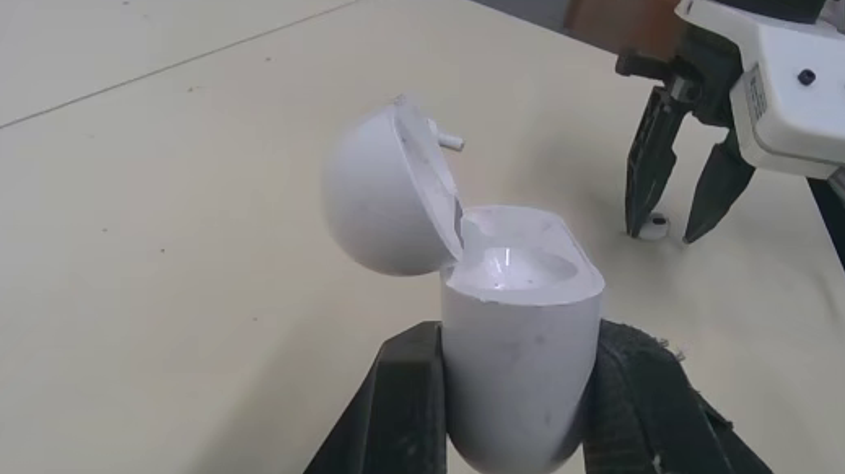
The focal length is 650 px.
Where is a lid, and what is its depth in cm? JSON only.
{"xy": [391, 210], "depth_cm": 7.5}
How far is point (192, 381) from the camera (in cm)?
20.0
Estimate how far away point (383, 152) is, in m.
0.074
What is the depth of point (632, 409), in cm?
6.9
